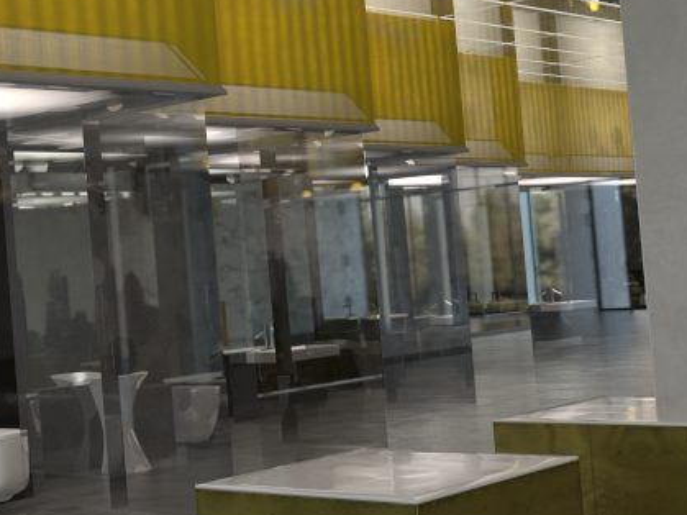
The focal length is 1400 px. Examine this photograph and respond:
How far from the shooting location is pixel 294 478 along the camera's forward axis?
7311mm

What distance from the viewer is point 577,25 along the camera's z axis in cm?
2450

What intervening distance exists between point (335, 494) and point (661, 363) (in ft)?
20.2

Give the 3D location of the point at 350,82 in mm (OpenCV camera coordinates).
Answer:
(40, -2106, 17389)

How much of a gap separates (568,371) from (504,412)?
706cm

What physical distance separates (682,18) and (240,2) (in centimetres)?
528

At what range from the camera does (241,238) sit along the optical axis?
71.1 ft

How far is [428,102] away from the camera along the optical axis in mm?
21907

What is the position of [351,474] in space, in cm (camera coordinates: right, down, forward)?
(2, 110, 736)

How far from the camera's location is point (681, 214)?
12.2m

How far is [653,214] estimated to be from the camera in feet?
40.4

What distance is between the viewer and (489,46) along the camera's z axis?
2595cm

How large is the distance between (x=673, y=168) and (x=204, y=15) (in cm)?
408

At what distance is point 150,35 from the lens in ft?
39.7

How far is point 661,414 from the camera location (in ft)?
31.3

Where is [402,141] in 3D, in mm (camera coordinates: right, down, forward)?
(785, -1688, 21231)
